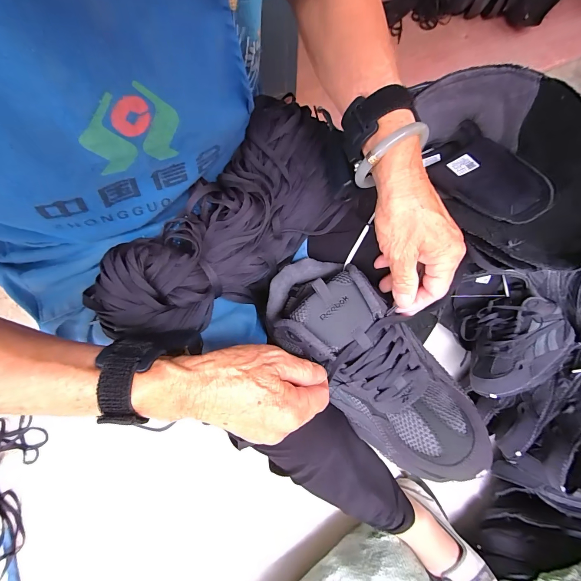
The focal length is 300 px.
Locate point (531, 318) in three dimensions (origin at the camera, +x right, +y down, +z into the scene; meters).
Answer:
(0.433, 0.051, 0.542)

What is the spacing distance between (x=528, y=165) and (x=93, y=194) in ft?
1.36

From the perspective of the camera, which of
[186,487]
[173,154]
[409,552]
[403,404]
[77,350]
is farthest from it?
[186,487]

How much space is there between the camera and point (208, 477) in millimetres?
655

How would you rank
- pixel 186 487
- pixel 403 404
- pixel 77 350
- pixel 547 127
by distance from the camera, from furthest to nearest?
pixel 186 487 > pixel 547 127 > pixel 403 404 > pixel 77 350

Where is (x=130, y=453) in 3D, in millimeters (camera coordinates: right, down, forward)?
(-341, 346, 641)

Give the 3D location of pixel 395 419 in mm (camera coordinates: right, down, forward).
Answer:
(94, 115, 269)

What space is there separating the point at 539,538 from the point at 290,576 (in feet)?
1.41

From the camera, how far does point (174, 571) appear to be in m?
0.57

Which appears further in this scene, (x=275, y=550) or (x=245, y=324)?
(x=275, y=550)

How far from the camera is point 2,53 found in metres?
0.14

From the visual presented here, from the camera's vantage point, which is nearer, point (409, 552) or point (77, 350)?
point (77, 350)

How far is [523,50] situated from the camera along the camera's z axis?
0.99 m

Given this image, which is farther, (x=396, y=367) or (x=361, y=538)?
(x=361, y=538)

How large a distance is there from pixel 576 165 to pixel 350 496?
0.42m

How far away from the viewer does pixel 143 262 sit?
0.27 meters

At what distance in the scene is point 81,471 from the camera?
605 millimetres

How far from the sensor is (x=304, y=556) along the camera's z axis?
1.853 feet

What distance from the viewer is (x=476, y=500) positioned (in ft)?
1.98

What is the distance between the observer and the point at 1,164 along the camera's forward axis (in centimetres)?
17.3

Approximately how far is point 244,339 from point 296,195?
6.49 inches

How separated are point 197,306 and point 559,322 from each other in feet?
2.07

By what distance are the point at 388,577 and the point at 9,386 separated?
1.820 ft
